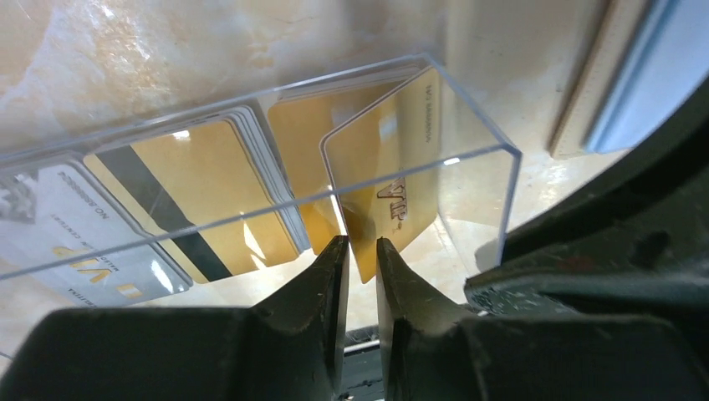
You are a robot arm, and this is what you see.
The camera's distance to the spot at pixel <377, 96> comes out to 135 mm.
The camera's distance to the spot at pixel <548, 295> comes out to 107 mm.
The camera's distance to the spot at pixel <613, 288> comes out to 82 mm.
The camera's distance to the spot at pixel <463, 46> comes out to 134 mm.
